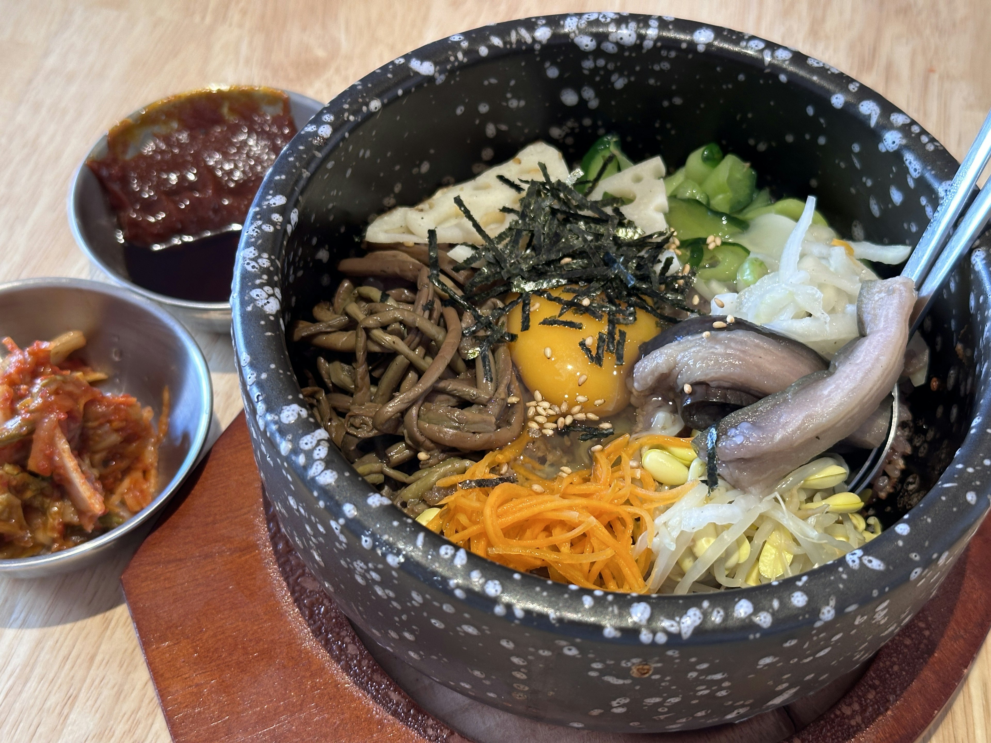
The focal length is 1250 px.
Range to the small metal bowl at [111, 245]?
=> 388 millimeters
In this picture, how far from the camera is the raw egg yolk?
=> 328 millimeters
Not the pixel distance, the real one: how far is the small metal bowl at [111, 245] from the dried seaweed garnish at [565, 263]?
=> 146 millimeters
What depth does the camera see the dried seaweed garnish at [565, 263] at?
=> 341 millimeters
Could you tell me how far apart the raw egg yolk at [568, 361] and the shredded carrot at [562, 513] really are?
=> 51 millimeters
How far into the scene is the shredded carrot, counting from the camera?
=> 292 millimeters
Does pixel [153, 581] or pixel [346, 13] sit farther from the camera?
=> pixel [346, 13]
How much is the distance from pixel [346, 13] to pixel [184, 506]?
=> 222 millimeters
